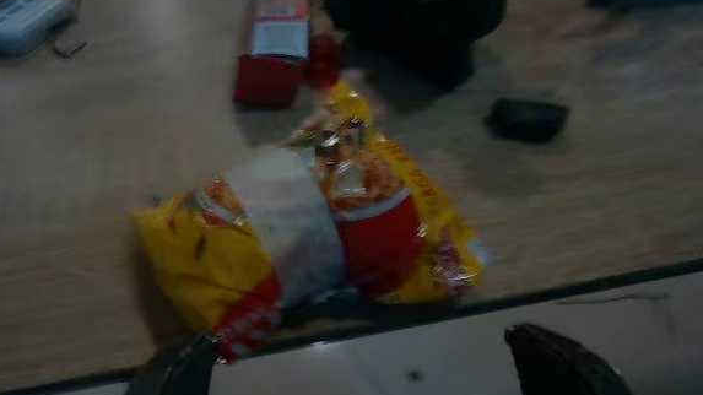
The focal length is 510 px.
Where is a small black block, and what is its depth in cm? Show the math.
Location: (528, 118)
Edges: (486, 116), (564, 125)
Apparent size = √((564 - 486)² + (125 - 116)²) = 79 px
True size ≈ 4.4 cm
Distance = focal length · true size / apparent size = 510 · 4.4 / 79 = 28.4 cm
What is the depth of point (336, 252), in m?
0.21
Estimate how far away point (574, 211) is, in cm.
24.8
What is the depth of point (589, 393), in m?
0.08
